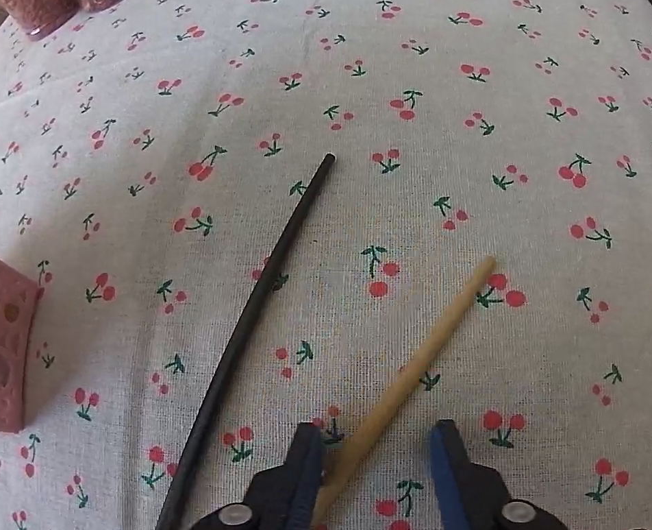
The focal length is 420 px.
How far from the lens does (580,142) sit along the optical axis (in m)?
0.151

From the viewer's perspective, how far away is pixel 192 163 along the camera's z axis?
170 millimetres

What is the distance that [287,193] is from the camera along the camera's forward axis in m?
0.157

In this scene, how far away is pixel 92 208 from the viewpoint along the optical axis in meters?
0.171

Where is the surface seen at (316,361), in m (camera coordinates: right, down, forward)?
(-0.003, 0.030, 0.131)

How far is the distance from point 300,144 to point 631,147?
145 millimetres

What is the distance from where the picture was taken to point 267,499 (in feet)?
0.263

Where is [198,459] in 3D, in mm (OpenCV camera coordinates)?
(-43, 61, 122)

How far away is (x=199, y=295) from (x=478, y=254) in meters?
0.098

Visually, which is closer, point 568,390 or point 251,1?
point 568,390

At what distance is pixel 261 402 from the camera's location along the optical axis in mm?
128

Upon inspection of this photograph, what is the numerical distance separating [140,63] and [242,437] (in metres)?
0.206

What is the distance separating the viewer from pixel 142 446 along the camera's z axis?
12.7cm

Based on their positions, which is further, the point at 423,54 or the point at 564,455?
the point at 423,54

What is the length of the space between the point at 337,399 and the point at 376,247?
0.172 ft

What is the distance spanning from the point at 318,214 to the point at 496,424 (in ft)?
0.306

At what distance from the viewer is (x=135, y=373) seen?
0.451ft

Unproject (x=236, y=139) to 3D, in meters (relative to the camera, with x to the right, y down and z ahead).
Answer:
(-0.038, -0.054, 0.171)

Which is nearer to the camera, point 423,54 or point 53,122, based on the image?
point 423,54

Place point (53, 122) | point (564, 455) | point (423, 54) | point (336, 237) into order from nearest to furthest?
point (564, 455) → point (336, 237) → point (423, 54) → point (53, 122)

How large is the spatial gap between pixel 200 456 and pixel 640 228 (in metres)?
0.183

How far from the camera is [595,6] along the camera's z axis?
191 millimetres

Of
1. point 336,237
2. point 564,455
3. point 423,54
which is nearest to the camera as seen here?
point 564,455
